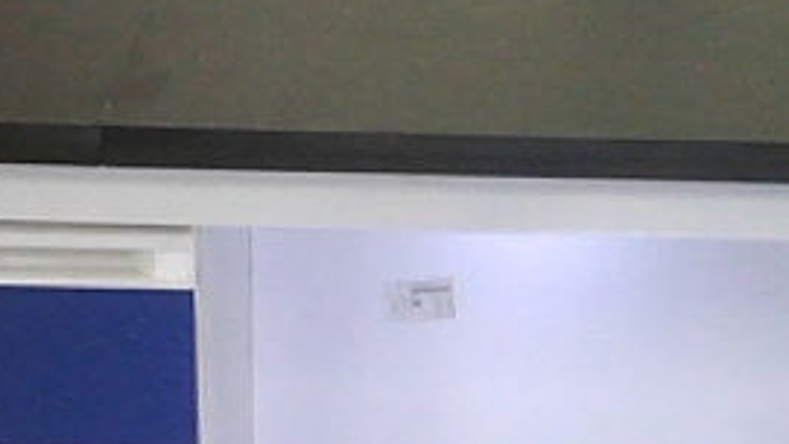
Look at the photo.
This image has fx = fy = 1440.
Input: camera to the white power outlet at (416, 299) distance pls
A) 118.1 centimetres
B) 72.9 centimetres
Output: A) 118.1 centimetres
